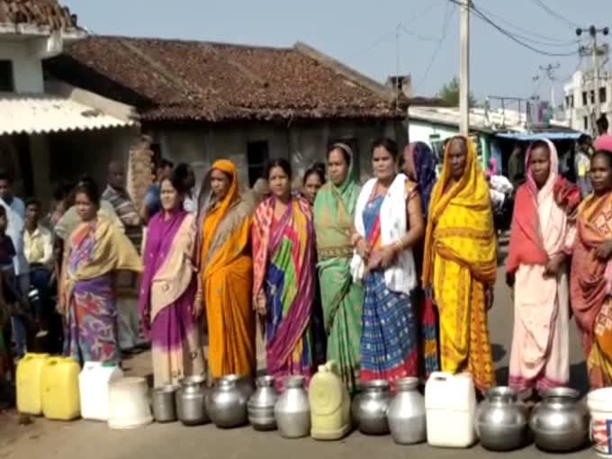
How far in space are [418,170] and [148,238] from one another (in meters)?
1.94

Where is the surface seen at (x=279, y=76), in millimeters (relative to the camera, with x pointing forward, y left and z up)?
(20227, 587, 3372)

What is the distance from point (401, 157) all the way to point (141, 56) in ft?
40.6

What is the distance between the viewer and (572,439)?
4672 millimetres

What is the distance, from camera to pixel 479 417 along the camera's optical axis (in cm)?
490

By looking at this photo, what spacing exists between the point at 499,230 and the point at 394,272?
8682mm

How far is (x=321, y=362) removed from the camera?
6112mm

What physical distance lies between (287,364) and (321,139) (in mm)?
13610

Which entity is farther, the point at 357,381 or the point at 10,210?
the point at 10,210

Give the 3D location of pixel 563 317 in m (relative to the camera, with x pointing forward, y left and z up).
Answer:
(5.46, -1.54, -0.53)

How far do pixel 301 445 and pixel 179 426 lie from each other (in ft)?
3.27

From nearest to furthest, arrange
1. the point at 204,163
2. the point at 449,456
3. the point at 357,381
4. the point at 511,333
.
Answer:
the point at 449,456, the point at 357,381, the point at 511,333, the point at 204,163

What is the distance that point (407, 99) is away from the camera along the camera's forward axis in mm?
21442

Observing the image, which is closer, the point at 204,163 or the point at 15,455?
the point at 15,455

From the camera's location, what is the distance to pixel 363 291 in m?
5.76

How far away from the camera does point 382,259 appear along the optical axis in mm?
5522

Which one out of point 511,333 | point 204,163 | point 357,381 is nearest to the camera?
point 357,381

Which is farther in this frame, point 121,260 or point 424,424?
point 121,260

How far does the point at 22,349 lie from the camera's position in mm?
8273

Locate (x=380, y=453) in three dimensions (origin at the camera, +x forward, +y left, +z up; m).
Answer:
(5.04, -0.41, -1.23)

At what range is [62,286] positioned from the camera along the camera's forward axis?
22.2 ft

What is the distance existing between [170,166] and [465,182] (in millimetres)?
4432

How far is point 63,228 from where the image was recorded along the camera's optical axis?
7685 mm
